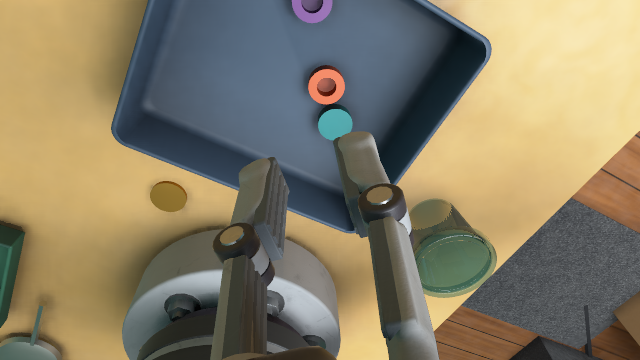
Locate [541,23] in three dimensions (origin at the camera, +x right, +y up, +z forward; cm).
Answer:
(13.5, 9.5, 24.9)

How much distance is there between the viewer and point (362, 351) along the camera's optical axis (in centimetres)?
41.7

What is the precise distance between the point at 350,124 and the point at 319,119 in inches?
0.79

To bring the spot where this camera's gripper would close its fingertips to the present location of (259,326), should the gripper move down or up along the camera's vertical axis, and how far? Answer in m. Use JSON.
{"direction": "down", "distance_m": 0.030}

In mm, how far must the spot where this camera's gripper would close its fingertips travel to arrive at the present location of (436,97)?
141

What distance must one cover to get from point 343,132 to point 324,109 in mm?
19

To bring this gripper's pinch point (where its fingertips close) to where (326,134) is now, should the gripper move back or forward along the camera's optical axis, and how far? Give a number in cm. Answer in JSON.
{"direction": "forward", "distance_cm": 13.5}

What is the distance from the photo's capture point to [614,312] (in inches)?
68.36

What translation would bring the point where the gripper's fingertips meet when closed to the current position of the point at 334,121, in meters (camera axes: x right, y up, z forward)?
(0.012, 0.041, 0.130)

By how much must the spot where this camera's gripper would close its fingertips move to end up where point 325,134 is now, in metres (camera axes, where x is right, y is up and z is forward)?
(0.006, 0.033, 0.135)

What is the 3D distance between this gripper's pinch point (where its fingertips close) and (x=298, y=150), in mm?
152

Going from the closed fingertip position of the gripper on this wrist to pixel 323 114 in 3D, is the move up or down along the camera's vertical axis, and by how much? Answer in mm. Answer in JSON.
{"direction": "up", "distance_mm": 45}

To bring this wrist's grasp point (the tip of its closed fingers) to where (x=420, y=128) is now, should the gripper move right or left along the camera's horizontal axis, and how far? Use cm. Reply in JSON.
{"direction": "right", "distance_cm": 6.2}

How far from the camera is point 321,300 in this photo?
0.30m

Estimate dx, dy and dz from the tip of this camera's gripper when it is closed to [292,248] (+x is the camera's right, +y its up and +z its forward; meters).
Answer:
(-0.019, -0.050, 0.190)

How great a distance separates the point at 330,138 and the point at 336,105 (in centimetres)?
2.2

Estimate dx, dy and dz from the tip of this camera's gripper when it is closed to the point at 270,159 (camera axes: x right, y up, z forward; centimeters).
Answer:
(-1.4, 1.1, 1.0)

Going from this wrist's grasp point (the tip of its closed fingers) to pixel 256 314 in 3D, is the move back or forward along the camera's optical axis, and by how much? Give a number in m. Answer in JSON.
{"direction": "back", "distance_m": 0.036}

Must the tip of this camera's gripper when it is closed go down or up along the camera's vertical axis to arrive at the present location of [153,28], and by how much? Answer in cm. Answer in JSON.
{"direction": "up", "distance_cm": 8.0}

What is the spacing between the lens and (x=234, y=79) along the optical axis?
0.823 feet
